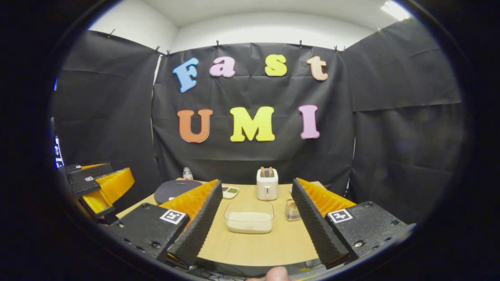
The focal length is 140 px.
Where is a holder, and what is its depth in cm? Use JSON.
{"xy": [267, 188], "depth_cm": 71.3}
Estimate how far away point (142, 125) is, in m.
0.891
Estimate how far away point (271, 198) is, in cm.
71.3
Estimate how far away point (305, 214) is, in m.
0.093
